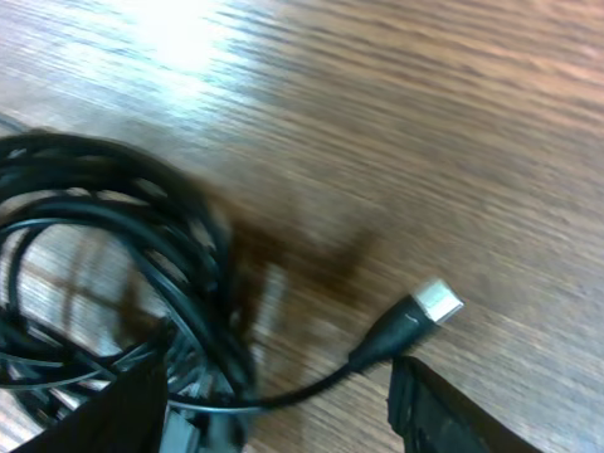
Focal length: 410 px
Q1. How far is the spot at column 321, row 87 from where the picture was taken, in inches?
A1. Approximately 4.7 in.

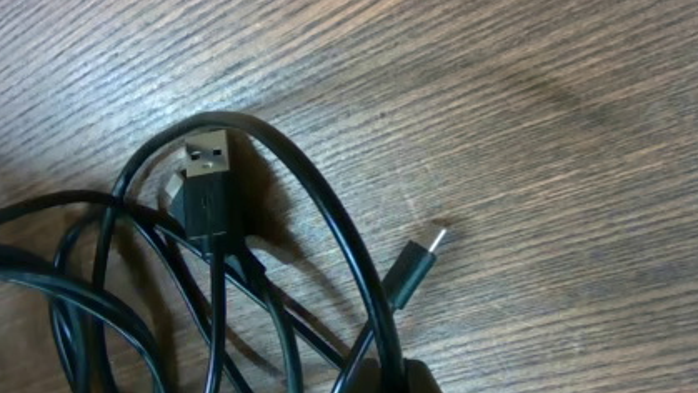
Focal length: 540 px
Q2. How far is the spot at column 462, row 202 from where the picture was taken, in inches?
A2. Approximately 5.2 in.

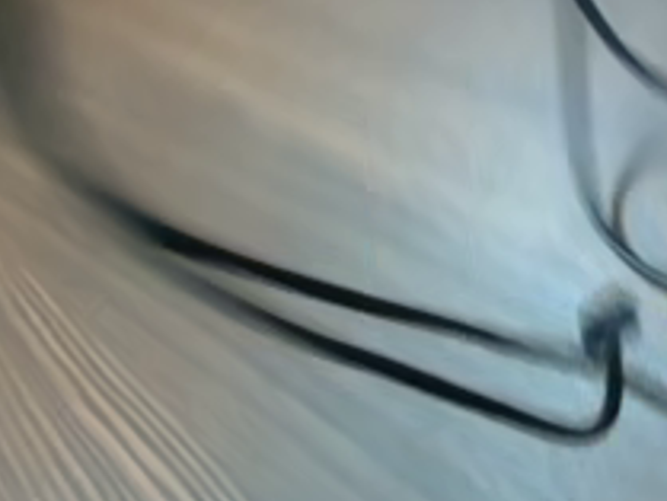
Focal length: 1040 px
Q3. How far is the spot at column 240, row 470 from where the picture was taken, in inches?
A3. Approximately 14.7 in.

